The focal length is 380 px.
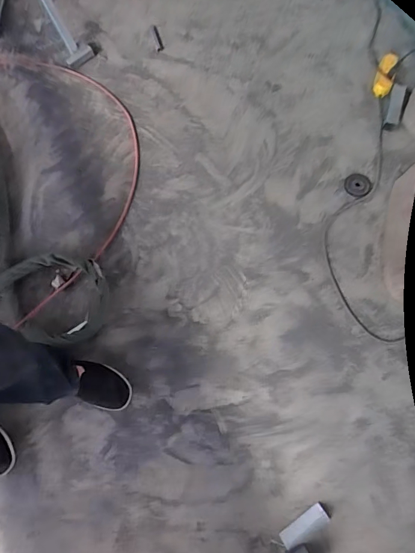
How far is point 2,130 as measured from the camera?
1.365 meters

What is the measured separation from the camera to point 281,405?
1053mm

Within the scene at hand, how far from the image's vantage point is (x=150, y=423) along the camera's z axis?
3.479 feet

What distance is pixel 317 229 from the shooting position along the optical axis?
117.7 centimetres

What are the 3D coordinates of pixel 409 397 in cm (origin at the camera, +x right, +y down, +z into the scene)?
(54.3, 32.4, 103.2)

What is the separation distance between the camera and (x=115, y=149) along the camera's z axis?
1.311m

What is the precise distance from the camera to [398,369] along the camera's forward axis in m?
1.050

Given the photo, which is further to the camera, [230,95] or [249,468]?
[230,95]

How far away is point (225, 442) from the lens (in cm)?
103.9

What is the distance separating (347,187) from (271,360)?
579mm

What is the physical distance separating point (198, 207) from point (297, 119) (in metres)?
0.445

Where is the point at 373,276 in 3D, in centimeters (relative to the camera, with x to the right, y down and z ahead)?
(48.6, -0.1, 112.4)

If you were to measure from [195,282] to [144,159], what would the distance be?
0.466 m

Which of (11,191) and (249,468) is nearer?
(249,468)

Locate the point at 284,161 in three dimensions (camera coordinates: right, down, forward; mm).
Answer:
(249, -369, 1234)

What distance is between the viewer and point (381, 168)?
3.915ft

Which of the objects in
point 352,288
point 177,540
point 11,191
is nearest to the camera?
point 177,540

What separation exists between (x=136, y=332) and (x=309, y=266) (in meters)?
0.550

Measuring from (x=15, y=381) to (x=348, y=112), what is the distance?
4.086ft

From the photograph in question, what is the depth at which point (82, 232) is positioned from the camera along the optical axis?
1.236 metres

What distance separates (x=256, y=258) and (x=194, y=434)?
532 mm

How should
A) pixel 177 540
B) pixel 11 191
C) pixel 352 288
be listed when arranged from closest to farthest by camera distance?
pixel 177 540, pixel 352 288, pixel 11 191

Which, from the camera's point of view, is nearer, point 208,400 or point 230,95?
point 208,400
